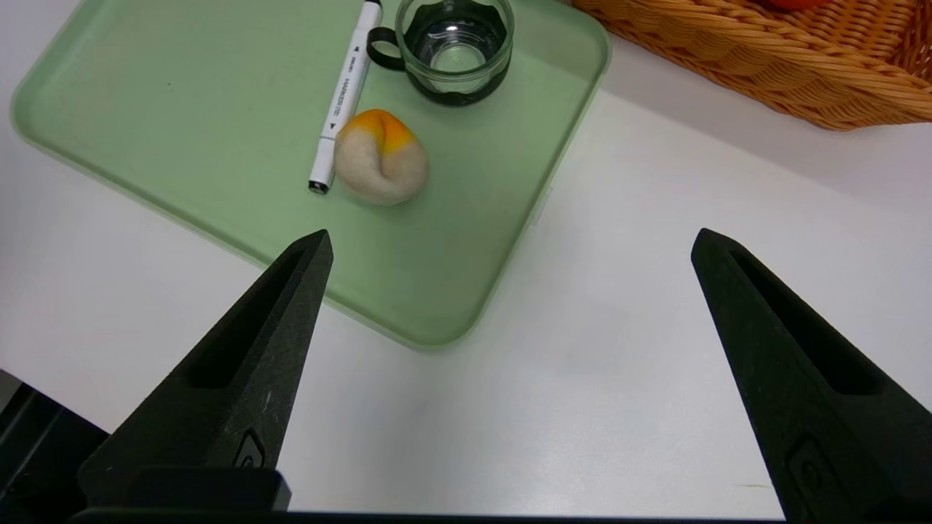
1. Tell me the distance from the viewpoint to the green tray. (in mm) Format: JSON
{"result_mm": 352}
2. Teleop here, how wide is the white-and-orange bun so I can set the jaws, in mm? Format: JSON
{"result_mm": 60}
